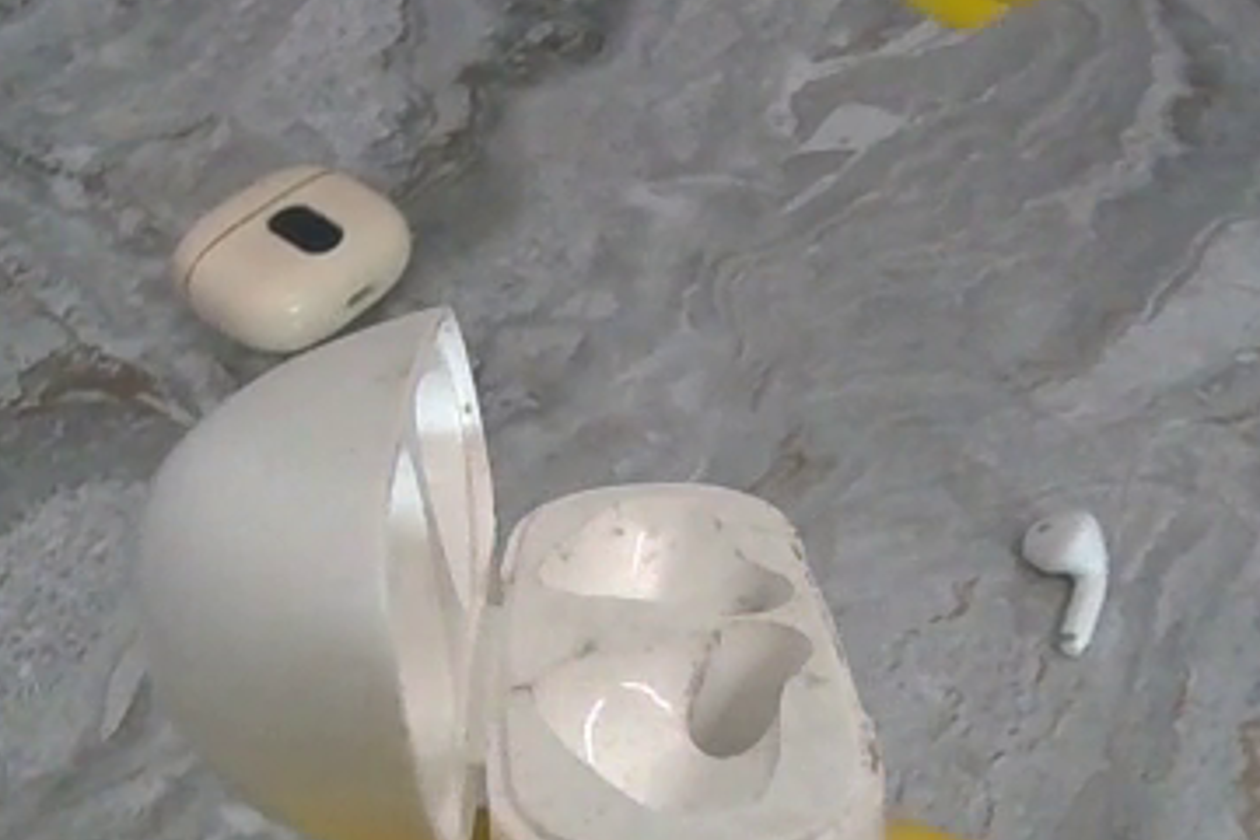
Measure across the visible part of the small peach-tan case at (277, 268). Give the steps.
Real size ≈ 5.4 cm
Edge pixels: (203, 318), (386, 196)
Apparent size = √((386 - 203)² + (318 - 196)²) = 220 px
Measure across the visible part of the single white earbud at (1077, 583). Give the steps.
Real size ≈ 2.6 cm
Edge pixels: (1052, 514), (1094, 629)
Apparent size = √((1094 - 1052)² + (629 - 514)²) = 122 px
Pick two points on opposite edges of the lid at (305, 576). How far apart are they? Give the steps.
Real size ≈ 1.8 cm
Edge pixels: (143, 563), (488, 591)
Apparent size = √((488 - 143)² + (591 - 563)²) = 346 px
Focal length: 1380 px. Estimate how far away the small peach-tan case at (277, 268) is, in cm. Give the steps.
Distance from the camera = focal length · real size / apparent size = 1380 · 5.4 / 220 = 33.9 cm
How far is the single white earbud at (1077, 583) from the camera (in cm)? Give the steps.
Distance from the camera = focal length · real size / apparent size = 1380 · 2.6 / 122 = 29.4 cm
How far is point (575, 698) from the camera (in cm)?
6.8
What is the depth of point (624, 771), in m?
0.07
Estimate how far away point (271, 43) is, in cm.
42.3
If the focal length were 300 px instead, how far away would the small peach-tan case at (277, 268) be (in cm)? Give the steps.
Distance from the camera = focal length · real size / apparent size = 300 · 5.4 / 220 = 7.4 cm
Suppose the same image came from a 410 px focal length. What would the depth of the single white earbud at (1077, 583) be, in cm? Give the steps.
Distance from the camera = focal length · real size / apparent size = 410 · 2.6 / 122 = 8.7 cm
